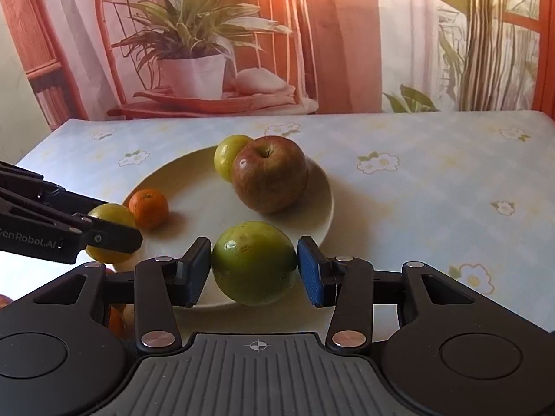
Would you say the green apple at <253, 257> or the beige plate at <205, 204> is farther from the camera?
The beige plate.
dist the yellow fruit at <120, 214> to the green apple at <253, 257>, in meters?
Roughly 0.140 m.
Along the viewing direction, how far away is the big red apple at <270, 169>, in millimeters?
Roughly 251 mm.
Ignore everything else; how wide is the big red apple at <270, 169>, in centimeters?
Roughly 6.3 cm.
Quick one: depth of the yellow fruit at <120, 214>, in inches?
Roughly 8.9 in.
